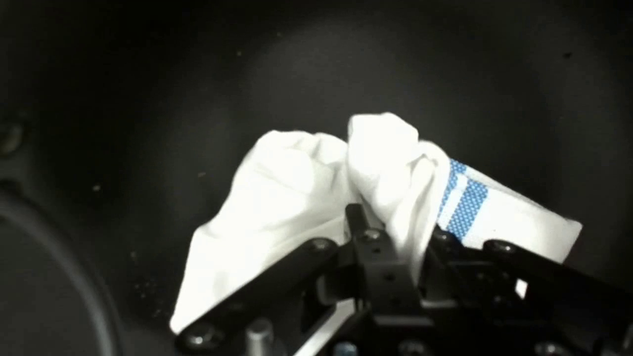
Query: Quick sanity check: point x=355, y=330 more than 4 centimeters out from the camera? Answer yes or no.
Result: yes
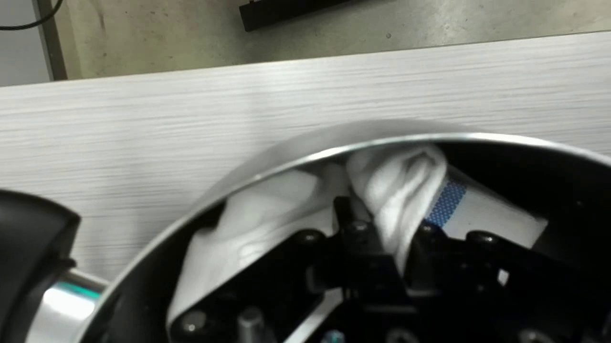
Query: Quick sanity check: point x=291, y=218 more than 13 centimeters out from the camera? Answer yes or no.
Result: yes
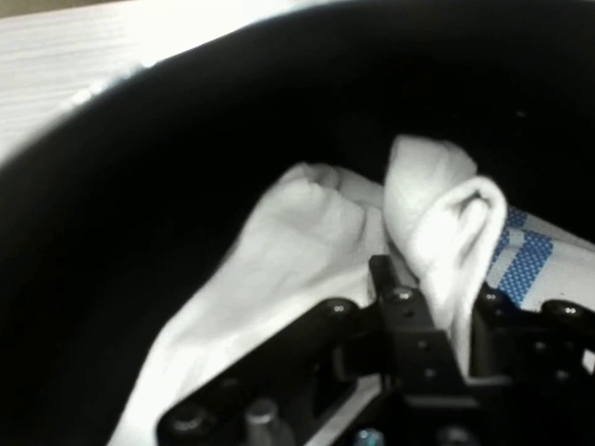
Query: Quick sanity check: point x=488, y=325 more than 30 centimeters out from the camera? Answer yes or no.
Result: no
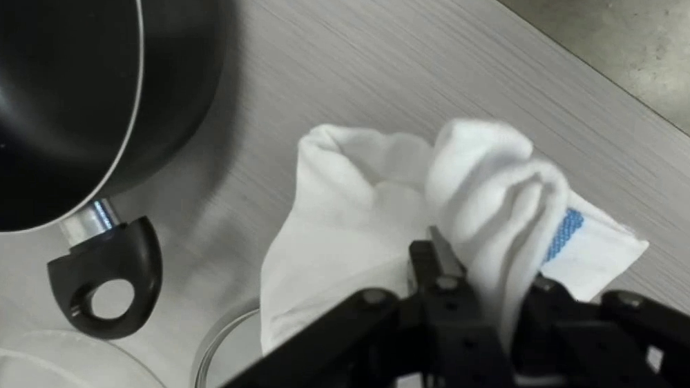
Query: Quick sanity check: point x=564, y=82 more than 19 centimeters out from the camera? Answer yes or no.
Result: yes
